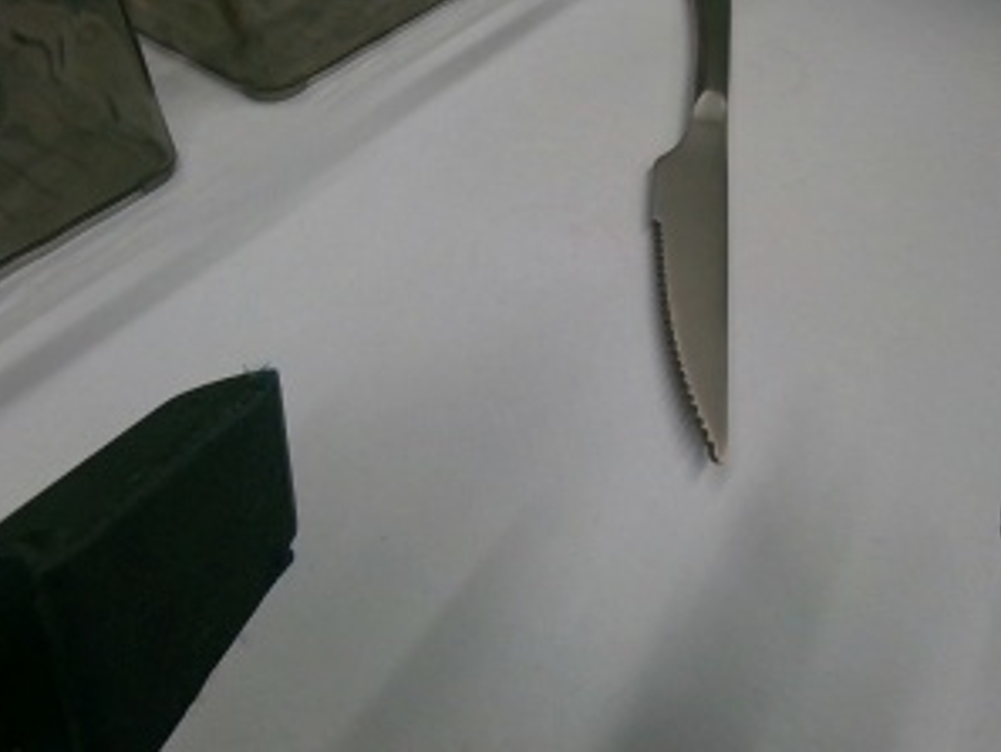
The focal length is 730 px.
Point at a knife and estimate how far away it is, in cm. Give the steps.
Pixel: (689, 170)
Edge pixels: (651, 205), (726, 205)
Size in the image = 726 - 651 = 75 px
Actual size ≈ 2.0 cm
Distance from the camera = focal length · actual size / size in the image = 730 · 2.0 / 75 = 19.5 cm
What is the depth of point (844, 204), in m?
0.21
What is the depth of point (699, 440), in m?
0.16
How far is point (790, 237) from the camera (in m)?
0.20
